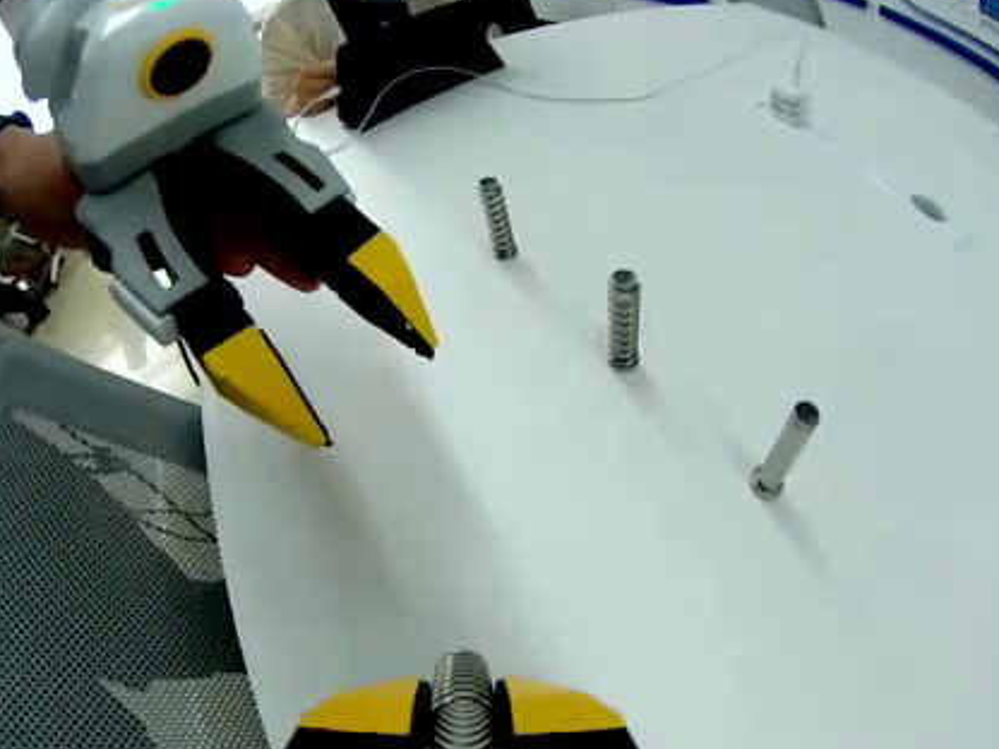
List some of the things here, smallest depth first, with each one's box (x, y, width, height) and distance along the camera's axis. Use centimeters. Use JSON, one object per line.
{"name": "metal bolt", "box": [752, 401, 69, 98], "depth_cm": 18.8}
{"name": "white power adapter", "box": [768, 86, 44, 44], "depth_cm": 32.4}
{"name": "black laptop", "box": [336, 0, 168, 130], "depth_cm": 48.3}

